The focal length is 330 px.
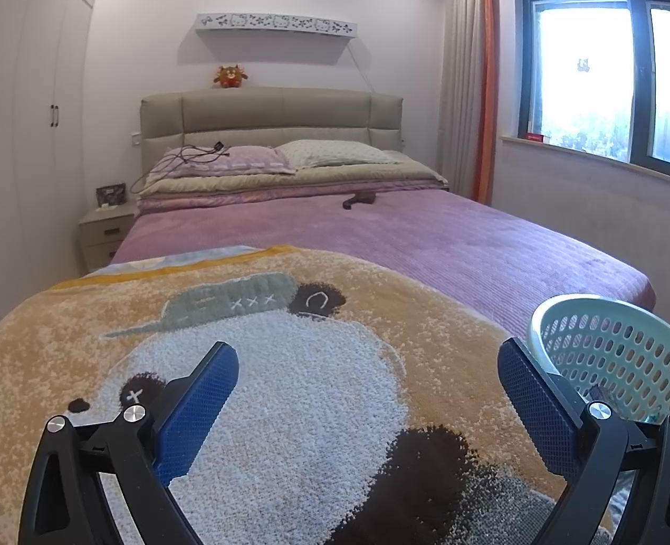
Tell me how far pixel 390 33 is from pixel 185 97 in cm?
167.1

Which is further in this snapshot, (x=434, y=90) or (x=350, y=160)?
(x=434, y=90)

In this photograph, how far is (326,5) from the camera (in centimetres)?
180.4

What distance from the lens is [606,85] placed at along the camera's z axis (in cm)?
119.4

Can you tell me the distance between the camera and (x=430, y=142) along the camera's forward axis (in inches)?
101.01

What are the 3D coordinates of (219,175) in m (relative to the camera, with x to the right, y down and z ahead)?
(-0.574, -0.460, 1.465)

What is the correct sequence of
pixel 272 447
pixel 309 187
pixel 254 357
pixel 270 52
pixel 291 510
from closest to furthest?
1. pixel 291 510
2. pixel 272 447
3. pixel 254 357
4. pixel 309 187
5. pixel 270 52

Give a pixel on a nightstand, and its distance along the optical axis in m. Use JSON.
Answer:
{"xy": [104, 232], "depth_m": 1.608}

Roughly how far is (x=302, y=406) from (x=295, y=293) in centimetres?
13.8

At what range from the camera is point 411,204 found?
1520 mm

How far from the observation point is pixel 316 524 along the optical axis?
0.419 ft

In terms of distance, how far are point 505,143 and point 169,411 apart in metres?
2.500

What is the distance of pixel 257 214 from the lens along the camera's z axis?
1306 mm

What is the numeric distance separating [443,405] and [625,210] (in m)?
1.879

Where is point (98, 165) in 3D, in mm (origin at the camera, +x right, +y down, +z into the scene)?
(-1681, -700, 1736)

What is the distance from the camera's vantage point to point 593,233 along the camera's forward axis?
1.454 m

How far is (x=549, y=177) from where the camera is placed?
1.696m

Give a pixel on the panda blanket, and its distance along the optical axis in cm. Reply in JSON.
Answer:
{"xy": [284, 401], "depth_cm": 20.5}

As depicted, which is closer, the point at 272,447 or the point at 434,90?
the point at 272,447
